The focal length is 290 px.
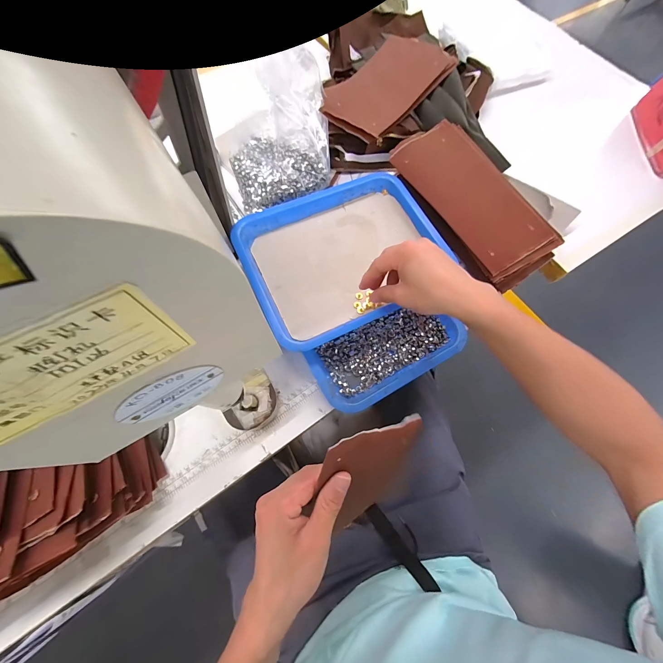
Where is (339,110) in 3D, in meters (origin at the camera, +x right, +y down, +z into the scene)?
(0.013, -0.370, 0.491)

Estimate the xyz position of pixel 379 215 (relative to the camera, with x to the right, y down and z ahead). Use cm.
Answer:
(7.6, -18.5, 46.8)

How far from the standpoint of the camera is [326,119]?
49.8 cm

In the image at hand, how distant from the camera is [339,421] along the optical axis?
0.915 meters

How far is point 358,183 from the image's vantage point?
464 mm

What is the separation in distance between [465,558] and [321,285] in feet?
1.519

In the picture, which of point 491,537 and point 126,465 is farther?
point 491,537

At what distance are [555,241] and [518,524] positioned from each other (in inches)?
41.14

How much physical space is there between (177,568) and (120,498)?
7.117 feet

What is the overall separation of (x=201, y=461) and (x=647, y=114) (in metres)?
0.985

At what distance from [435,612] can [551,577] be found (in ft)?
3.169

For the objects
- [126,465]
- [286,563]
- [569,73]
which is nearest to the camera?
[286,563]

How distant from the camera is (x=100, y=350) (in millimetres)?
95

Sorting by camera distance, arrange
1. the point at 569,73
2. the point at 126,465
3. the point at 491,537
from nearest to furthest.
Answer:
the point at 126,465 → the point at 569,73 → the point at 491,537

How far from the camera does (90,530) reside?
291mm

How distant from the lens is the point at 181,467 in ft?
1.233

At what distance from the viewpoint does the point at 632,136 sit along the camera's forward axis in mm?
587

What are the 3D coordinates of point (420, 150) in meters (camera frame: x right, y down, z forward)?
(0.141, -0.287, 0.465)

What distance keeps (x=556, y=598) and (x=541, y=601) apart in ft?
0.154

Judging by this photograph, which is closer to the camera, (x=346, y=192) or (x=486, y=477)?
(x=346, y=192)

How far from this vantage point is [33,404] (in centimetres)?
9.8

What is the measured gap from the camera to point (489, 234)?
41.7 cm

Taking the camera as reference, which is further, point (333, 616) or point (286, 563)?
point (333, 616)
